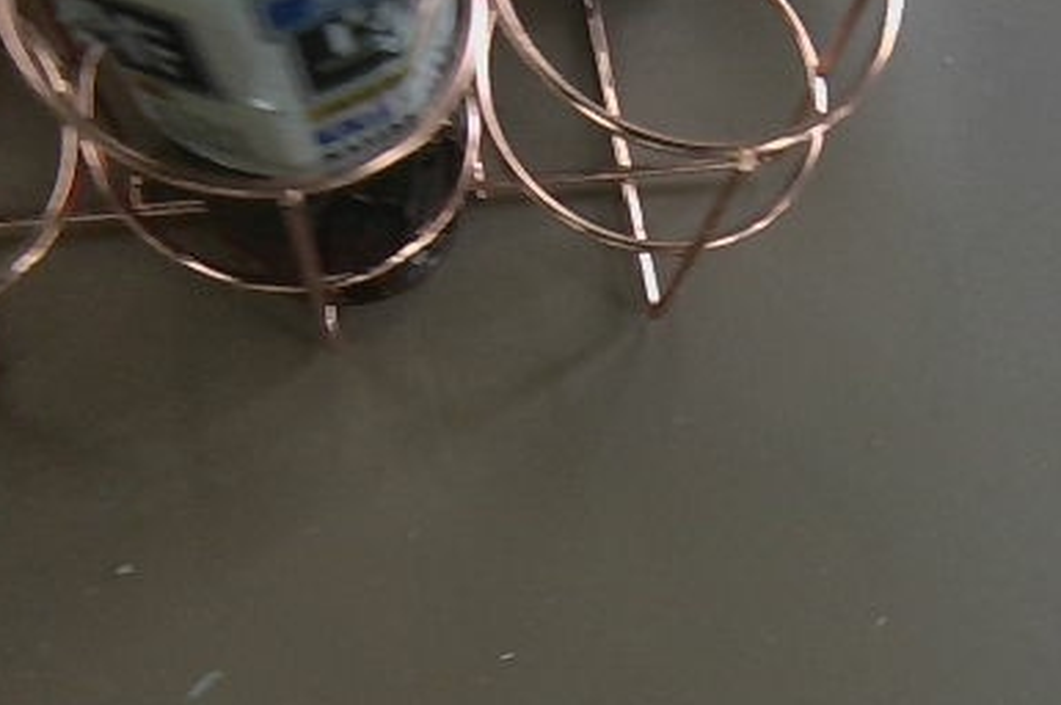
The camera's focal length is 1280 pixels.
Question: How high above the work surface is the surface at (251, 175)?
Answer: ~8.0 centimetres

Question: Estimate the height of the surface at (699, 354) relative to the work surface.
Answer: ~0.0 centimetres

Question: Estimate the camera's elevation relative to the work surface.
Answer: ~33.9 centimetres

